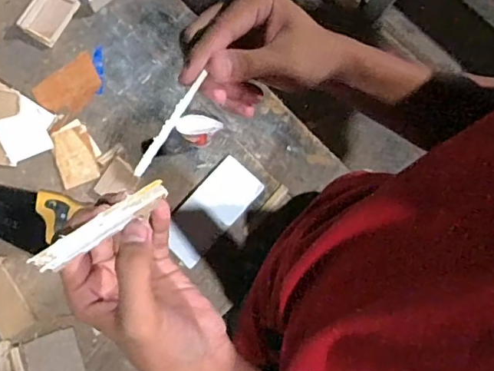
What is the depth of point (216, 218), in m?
0.753
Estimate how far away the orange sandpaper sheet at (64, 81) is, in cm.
82.4
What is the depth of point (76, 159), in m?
0.798
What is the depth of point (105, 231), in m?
0.298
